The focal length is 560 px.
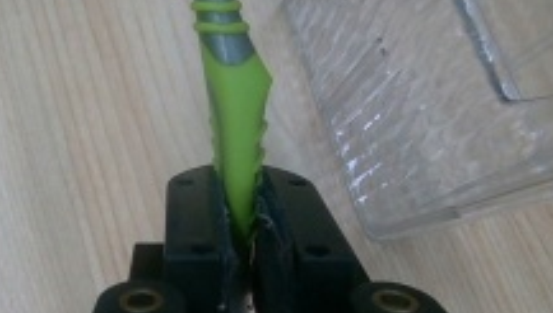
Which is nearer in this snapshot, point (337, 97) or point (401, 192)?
point (401, 192)

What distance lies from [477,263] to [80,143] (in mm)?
143

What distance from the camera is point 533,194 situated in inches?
4.79

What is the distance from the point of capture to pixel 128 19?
0.20m

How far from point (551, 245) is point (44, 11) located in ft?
0.65

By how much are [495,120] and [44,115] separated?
13.5cm

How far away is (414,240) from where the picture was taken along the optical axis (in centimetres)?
20.1

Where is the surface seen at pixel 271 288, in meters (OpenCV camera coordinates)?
(-0.001, 0.020, 0.086)

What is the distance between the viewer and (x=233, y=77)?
9.2 centimetres

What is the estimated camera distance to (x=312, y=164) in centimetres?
20.0

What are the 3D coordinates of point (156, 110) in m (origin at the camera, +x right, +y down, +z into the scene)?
(-0.042, -0.016, 0.191)

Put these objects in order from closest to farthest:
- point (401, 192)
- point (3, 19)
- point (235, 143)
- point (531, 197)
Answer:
point (235, 143) → point (531, 197) → point (401, 192) → point (3, 19)

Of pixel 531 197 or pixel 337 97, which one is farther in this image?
pixel 337 97

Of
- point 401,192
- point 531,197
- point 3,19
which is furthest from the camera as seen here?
point 3,19

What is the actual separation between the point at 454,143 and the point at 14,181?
13.1 centimetres

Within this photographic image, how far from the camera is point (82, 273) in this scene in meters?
0.17

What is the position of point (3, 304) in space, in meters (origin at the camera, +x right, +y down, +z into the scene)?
(-0.084, 0.046, 0.158)

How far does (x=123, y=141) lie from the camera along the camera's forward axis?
184mm

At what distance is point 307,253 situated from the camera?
0.08m

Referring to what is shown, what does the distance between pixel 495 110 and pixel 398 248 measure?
86 millimetres

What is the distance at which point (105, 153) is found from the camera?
181 millimetres
